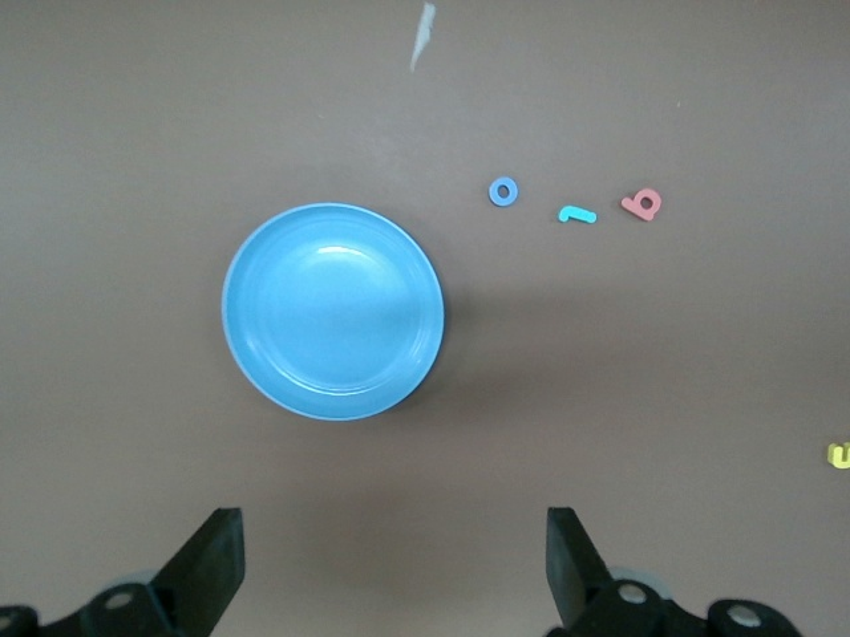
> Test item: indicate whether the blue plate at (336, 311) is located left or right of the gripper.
left
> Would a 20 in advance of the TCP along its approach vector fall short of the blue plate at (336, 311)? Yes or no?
no
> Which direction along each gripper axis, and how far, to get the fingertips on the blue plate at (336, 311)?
left by 3.0 in; up by 1.8 in; forward by 12.5 in
